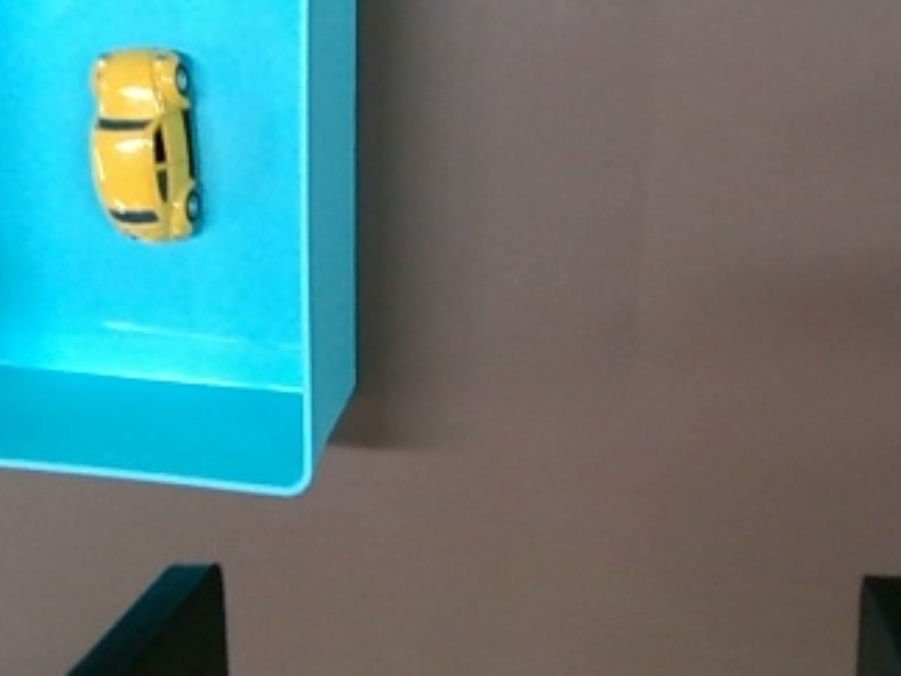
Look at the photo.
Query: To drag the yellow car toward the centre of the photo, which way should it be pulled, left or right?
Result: right
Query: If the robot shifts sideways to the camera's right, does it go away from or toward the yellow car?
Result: away from
